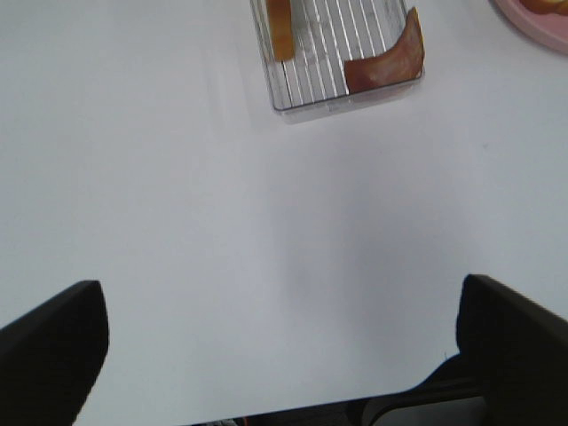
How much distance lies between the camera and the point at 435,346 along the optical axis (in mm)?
378

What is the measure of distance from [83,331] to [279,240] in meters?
0.308

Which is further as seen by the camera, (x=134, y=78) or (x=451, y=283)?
(x=134, y=78)

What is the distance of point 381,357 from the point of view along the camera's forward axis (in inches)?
15.01

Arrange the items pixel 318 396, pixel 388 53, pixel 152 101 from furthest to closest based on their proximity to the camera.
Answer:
1. pixel 152 101
2. pixel 388 53
3. pixel 318 396

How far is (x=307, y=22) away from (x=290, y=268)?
0.248 metres

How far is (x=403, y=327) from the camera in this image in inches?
15.12

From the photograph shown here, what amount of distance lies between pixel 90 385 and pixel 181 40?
0.413 metres

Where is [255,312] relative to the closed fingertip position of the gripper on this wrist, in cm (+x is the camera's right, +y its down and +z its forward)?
(-2.5, 7.7, 28.0)

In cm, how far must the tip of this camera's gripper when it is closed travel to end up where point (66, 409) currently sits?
5.6

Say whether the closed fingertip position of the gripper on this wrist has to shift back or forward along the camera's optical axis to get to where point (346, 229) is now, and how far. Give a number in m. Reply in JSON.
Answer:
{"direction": "forward", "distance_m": 0.285}

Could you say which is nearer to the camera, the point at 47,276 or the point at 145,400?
the point at 145,400

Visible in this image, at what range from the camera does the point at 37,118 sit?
1.524ft

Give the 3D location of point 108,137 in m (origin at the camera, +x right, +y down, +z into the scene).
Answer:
(-0.177, -0.058, 0.451)

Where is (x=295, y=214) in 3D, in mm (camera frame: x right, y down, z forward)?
(12, 20, 414)

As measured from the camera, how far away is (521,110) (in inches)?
16.04

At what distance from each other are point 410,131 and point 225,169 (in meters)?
0.181

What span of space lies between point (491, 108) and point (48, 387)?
0.418 m

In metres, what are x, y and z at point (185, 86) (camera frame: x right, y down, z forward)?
(-0.100, -0.110, 0.452)

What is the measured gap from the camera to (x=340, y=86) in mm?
433

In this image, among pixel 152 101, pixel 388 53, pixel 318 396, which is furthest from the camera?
pixel 152 101

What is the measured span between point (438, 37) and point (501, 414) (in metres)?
0.399

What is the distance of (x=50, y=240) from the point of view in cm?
43.7

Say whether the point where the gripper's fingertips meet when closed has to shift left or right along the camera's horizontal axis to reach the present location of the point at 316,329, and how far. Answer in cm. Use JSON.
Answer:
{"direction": "right", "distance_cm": 3.1}

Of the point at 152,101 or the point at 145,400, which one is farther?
the point at 152,101

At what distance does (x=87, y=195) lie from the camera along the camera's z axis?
1.450ft

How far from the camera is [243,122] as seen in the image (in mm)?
437
